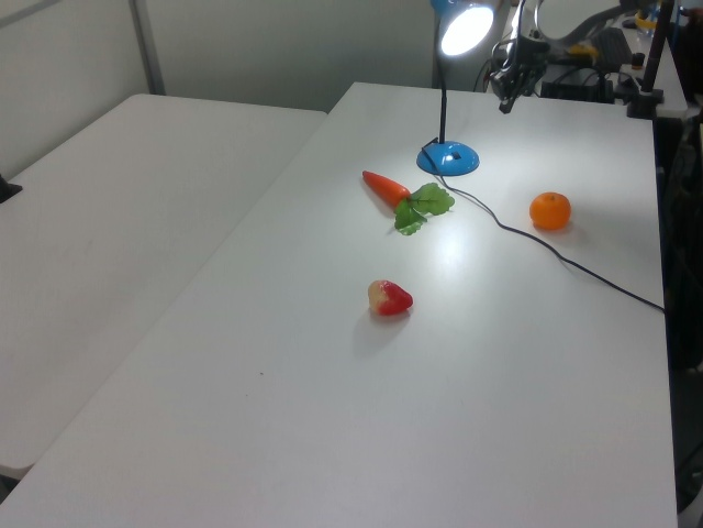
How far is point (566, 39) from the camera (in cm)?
104.3
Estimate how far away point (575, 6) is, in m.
1.01
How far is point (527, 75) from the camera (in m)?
1.28
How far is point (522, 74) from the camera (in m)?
1.26
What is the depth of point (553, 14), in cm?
103.1
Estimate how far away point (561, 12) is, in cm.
102.2
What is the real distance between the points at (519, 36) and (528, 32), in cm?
4.8
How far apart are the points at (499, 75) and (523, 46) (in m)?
0.07
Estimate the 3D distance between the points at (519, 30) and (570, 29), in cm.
17.6
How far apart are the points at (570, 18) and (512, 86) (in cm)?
27.2
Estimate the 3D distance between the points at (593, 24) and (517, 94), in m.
0.31
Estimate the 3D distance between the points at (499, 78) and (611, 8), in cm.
29.9
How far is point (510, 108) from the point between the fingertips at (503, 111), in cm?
1.8
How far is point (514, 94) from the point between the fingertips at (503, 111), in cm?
4.7
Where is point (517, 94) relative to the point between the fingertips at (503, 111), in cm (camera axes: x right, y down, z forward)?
1.9, -2.5, -4.0
